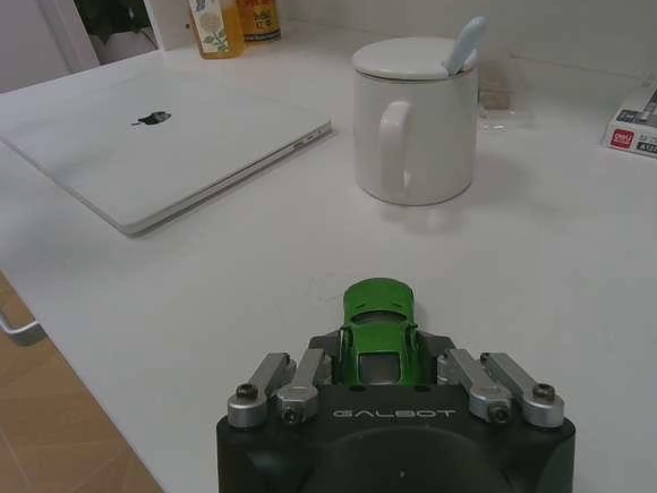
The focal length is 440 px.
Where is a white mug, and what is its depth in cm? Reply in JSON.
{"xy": [415, 118], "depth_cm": 27.1}
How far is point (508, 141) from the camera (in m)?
0.38
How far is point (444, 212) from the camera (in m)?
0.31
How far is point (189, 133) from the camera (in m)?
0.40
